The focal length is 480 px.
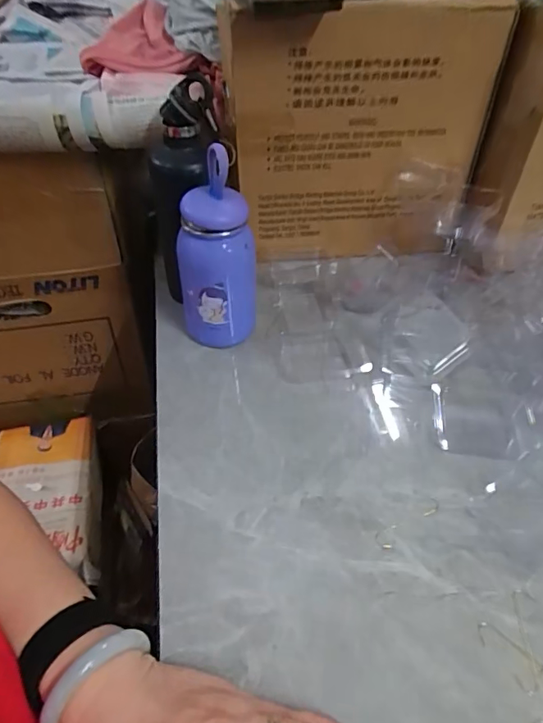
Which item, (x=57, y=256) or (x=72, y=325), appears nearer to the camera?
(x=57, y=256)

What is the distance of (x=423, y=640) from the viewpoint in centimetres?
31.7

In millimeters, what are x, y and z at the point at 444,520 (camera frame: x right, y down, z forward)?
(136, 125, 378)

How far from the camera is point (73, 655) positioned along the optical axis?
27.9cm

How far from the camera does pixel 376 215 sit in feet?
2.01

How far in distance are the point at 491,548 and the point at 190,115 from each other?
1.476 ft

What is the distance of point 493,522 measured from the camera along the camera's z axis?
14.83 inches

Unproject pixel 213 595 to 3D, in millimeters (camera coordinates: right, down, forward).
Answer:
(-40, 163, 335)

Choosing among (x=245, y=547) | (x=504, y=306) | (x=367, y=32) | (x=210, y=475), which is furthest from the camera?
(x=504, y=306)

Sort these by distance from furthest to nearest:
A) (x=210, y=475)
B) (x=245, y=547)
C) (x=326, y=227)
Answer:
1. (x=326, y=227)
2. (x=210, y=475)
3. (x=245, y=547)

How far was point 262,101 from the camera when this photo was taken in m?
0.50

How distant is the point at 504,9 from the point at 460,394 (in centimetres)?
37.9

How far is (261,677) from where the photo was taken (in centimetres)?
30.1

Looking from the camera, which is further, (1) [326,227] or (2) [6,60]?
(2) [6,60]

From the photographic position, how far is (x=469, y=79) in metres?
0.51

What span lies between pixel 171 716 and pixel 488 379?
388mm

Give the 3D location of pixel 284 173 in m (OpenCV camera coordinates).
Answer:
(0.015, -0.221, 0.565)

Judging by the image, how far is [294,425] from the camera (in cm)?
44.1

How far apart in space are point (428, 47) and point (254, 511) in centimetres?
47.9

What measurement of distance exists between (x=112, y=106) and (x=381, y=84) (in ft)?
0.91

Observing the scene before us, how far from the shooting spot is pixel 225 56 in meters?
0.50

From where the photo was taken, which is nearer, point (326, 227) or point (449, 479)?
point (449, 479)

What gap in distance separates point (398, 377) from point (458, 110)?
1.023 feet
